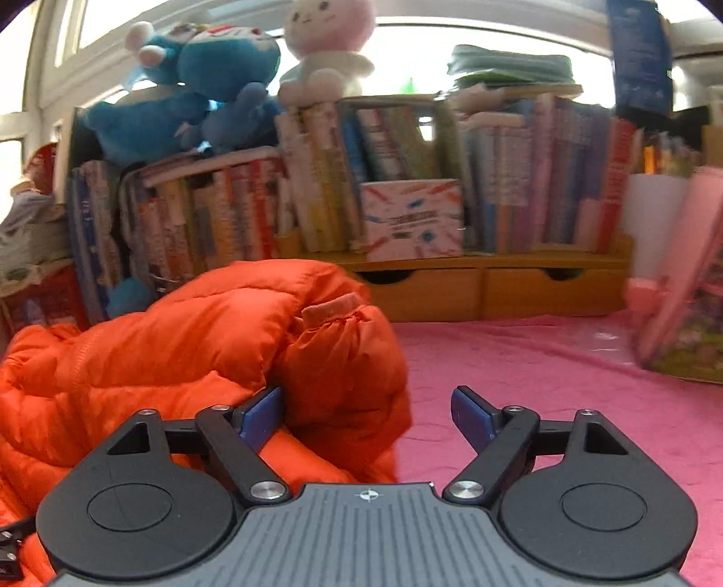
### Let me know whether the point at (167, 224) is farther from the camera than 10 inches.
Yes

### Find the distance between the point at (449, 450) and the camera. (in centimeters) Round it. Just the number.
24

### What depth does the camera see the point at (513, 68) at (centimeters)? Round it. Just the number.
35

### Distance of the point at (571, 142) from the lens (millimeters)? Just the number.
354

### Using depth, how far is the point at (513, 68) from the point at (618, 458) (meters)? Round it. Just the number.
0.50

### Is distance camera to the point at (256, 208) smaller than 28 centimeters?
No

